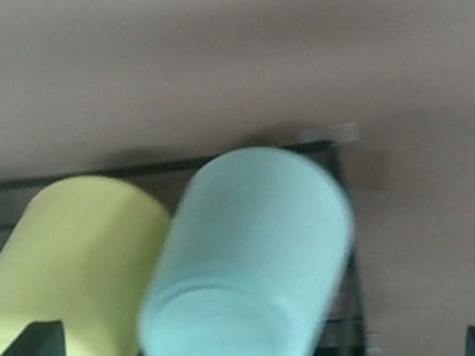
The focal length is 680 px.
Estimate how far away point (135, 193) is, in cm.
29.6
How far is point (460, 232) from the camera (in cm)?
38.4
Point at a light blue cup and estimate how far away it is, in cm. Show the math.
Position in the image: (263, 227)
Endpoints: (164, 249), (328, 306)
Apparent size = √((328 − 164)² + (306 − 249)²) = 174 px
Real size ≈ 6.3 cm
Depth = focal length × real size / apparent size = 680 × 6.3 / 174 = 24.6 cm
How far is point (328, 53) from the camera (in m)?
0.36
